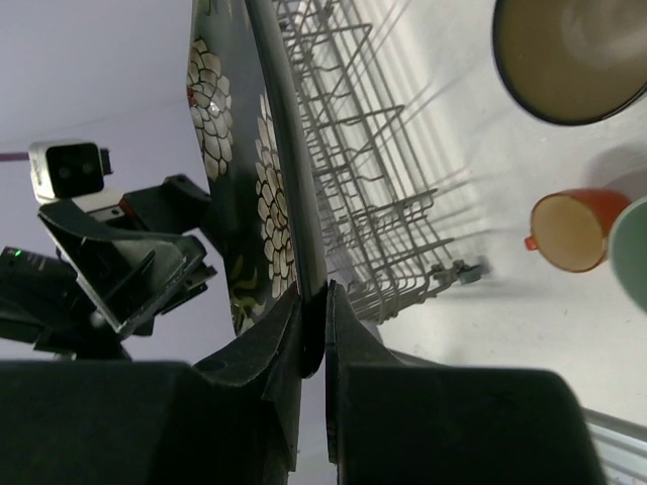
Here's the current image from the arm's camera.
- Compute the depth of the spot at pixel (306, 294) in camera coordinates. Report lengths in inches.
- It's about 4.8 inches away.
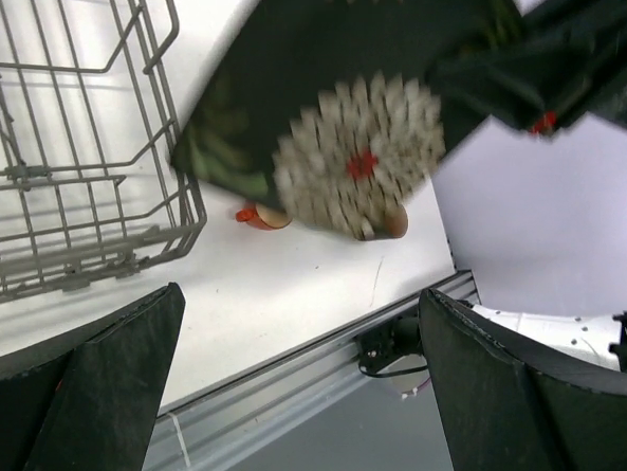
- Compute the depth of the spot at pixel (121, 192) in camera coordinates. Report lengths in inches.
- It's about 19.2 inches away.
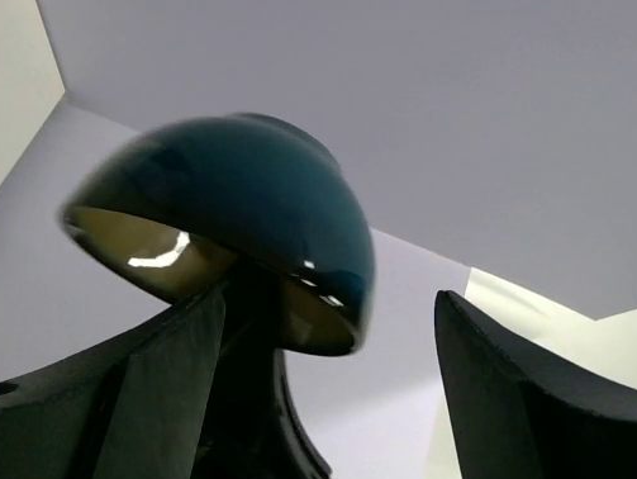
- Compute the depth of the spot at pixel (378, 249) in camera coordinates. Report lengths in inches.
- It's about 40.9 inches away.
